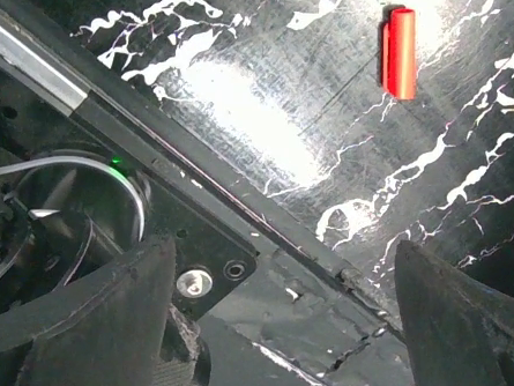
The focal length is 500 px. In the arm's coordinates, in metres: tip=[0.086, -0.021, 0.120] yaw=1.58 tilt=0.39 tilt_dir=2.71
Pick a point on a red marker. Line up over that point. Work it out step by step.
Red marker: at (397, 78)
Going straight down, the gripper lands at: (244, 112)
Gap right in the picture ≈ 0.073 m
Gap up in the picture ≈ 0.016 m
Picture right, in the arm's axes = (cos(yaw), sin(yaw)) = (cos(1.58), sin(1.58)) = (-0.009, 1.000)
Picture up, in the arm's axes = (-sin(yaw), cos(yaw)) = (-1.000, -0.009)
Move = gap right * picture right + gap up * picture up = 0.073 * (-0.009, 1.000) + 0.016 * (-1.000, -0.009) = (-0.017, 0.073) m
Target = tip + move = (0.086, -0.021) + (-0.017, 0.073) = (0.069, 0.052) m
Distance to move = sqrt((-0.017)^2 + 0.073^2) = 0.075 m
Lined up before moving (within 0.02 m)? 0.075 >= 0.02, so no
